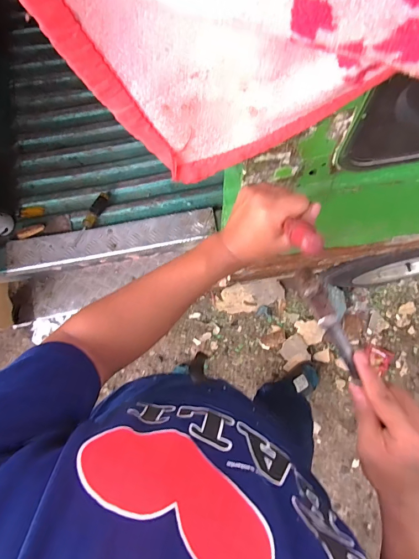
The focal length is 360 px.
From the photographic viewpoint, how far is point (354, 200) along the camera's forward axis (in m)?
1.467

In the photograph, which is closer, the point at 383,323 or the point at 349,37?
the point at 349,37

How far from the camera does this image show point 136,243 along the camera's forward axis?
0.980 m

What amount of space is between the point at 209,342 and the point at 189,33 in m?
1.176

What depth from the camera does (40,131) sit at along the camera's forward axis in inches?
40.84

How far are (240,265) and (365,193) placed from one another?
119.0cm

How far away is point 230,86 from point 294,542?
36.9 cm

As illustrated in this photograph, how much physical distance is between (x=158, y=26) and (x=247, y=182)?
0.227m

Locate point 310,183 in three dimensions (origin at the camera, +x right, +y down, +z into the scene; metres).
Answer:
(0.144, -0.144, 0.525)

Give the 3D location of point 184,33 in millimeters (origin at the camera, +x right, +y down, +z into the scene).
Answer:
(-22, -214, 297)

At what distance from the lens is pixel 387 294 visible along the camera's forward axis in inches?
55.85

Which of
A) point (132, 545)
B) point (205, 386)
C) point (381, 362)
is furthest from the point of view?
point (381, 362)

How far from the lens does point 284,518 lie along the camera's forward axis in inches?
11.02

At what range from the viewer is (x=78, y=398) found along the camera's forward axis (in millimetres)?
335

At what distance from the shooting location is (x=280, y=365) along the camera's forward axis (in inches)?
54.03

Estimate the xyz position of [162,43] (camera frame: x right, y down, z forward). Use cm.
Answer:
(-4.2, -21.0, 30.3)

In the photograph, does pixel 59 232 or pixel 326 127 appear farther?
pixel 59 232

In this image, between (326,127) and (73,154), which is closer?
(326,127)

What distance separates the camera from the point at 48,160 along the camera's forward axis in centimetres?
101.5

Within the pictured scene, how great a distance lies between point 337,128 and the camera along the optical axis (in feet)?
1.348

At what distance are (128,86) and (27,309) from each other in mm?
1033

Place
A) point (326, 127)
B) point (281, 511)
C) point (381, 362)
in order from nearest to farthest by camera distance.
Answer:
1. point (281, 511)
2. point (326, 127)
3. point (381, 362)

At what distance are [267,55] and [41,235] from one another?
2.801ft
